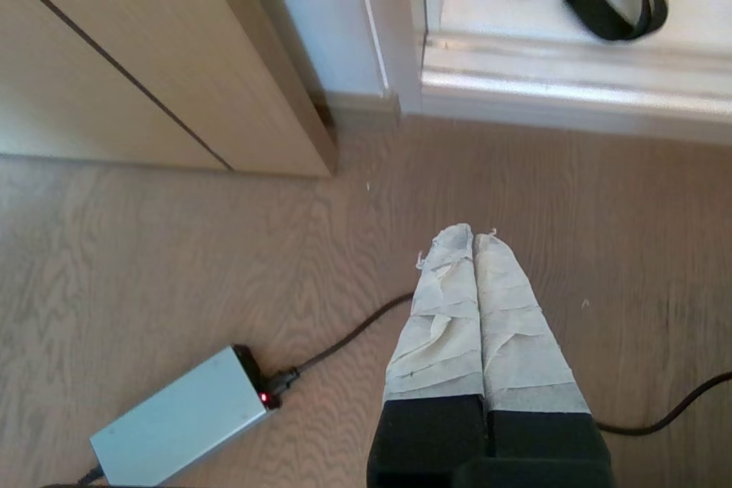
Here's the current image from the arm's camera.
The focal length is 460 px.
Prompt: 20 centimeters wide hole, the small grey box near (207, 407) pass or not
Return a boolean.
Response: true

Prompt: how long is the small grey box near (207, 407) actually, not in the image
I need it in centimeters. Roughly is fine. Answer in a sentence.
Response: Measured along its longest side, the small grey box near (207, 407) is about 23 centimeters.

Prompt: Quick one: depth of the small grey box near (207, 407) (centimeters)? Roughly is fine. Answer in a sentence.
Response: From where the picture was taken, the small grey box near (207, 407) is about 61 centimeters away.

